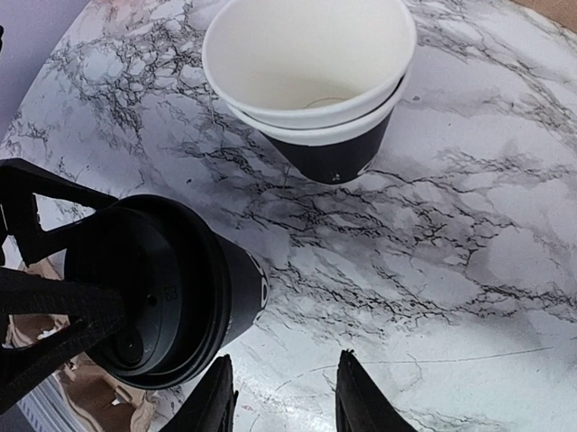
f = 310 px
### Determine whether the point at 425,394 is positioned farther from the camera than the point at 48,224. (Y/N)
N

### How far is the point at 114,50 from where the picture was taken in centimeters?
I'd estimate 33.8 centimetres.

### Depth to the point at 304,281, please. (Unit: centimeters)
It's roughly 21.5 centimetres from the lens.

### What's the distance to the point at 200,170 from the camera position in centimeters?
Approximately 25.6 centimetres.

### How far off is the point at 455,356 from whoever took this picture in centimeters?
I'd estimate 17.5 centimetres.

